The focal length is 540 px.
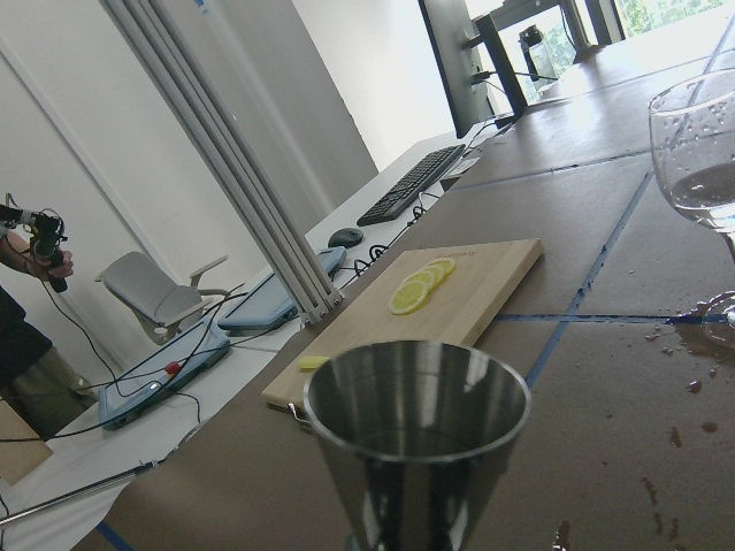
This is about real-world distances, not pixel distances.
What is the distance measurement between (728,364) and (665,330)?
0.07 metres

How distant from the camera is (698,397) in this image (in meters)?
0.39

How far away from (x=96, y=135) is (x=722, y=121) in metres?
2.64

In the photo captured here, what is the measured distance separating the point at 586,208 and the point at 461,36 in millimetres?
770

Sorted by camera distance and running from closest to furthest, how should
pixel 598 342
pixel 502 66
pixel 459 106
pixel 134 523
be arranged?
pixel 598 342 < pixel 134 523 < pixel 459 106 < pixel 502 66

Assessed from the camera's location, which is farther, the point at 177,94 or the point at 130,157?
the point at 130,157

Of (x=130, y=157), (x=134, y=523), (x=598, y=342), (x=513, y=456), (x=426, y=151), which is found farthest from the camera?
(x=130, y=157)

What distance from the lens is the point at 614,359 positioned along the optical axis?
462 mm

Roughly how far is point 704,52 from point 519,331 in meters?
0.87

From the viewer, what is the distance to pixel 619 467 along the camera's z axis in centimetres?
37.0

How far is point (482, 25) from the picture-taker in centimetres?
133.0

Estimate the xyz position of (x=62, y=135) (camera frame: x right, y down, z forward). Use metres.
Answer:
(-1.345, -0.620, 2.361)

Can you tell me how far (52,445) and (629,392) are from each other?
1.17m

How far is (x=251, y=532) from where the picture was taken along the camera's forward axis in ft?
1.59

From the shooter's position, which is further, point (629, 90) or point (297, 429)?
point (629, 90)

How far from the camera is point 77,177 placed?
7.859 feet

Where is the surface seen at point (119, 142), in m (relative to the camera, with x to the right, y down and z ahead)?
(-1.169, -0.628, 2.522)

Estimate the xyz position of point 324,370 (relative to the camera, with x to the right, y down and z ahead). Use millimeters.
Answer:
(-16, 35, 197)

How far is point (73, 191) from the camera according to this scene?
2.38m

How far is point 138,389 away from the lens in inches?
43.64

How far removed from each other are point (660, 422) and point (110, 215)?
100.28 inches

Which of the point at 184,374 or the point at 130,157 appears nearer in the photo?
the point at 184,374

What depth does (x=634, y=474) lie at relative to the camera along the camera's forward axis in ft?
1.18
